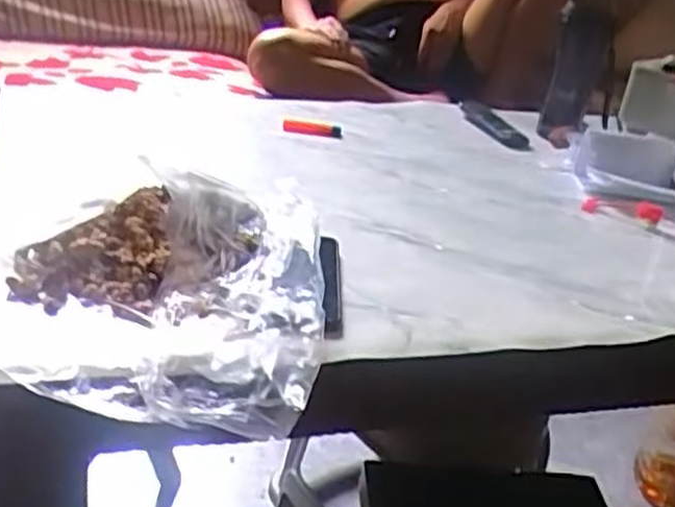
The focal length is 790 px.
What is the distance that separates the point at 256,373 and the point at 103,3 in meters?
1.597

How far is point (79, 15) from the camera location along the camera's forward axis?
1.864m

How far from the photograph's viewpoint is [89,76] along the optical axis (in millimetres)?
1612

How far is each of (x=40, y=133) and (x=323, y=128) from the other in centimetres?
66.6

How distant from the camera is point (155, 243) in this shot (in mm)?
684

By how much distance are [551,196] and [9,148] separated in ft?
3.506

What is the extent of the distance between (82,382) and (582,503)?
528 mm

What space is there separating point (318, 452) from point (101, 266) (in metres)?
0.705

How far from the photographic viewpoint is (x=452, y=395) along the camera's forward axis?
72.7 centimetres

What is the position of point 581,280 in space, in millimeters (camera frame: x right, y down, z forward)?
(246, 27, 801)

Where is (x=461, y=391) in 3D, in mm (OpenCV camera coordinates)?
(113, 125, 718)

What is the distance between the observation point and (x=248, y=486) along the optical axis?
3.949 ft

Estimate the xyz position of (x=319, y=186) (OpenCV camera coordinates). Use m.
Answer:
(-0.023, -0.083, 0.967)

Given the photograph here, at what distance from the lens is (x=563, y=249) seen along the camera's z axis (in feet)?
2.896

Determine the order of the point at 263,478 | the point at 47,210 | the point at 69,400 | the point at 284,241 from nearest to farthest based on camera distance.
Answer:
the point at 69,400 < the point at 284,241 < the point at 263,478 < the point at 47,210

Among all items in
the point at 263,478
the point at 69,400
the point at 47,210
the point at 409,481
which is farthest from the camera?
the point at 47,210

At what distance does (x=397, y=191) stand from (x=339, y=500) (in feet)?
1.703

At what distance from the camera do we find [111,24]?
6.162 ft

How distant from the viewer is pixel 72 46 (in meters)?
1.810

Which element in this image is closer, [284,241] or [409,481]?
[284,241]

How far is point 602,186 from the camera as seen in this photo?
3.475 feet

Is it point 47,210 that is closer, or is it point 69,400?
point 69,400

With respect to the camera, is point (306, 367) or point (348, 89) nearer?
point (306, 367)
